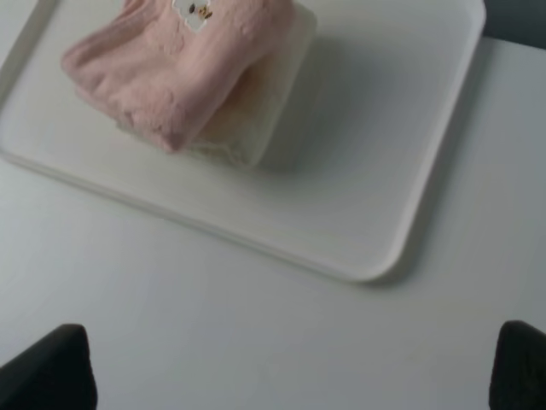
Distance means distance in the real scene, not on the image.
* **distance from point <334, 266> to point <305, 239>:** 0.030 m
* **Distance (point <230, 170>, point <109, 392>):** 0.188 m
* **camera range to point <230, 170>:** 0.415 m
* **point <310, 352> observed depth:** 0.370 m
